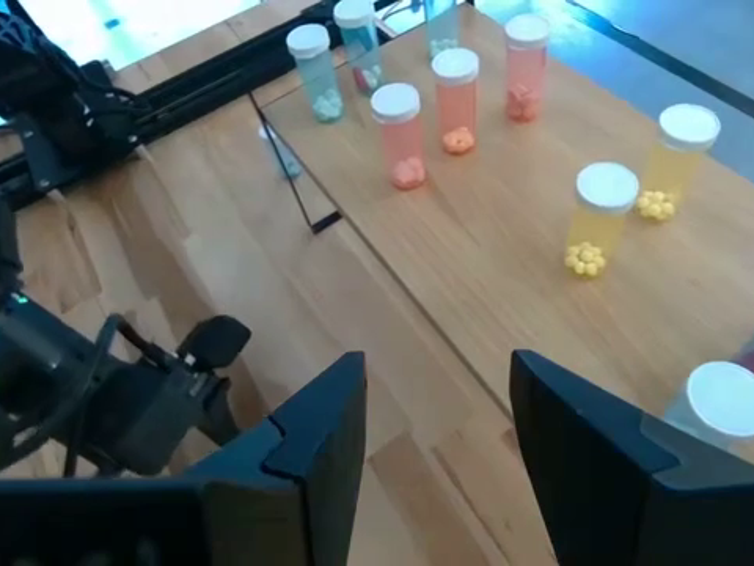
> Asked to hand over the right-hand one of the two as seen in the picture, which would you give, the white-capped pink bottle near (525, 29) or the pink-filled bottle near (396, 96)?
the white-capped pink bottle
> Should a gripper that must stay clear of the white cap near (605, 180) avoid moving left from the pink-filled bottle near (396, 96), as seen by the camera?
no
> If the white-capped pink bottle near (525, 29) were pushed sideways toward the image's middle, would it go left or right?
left
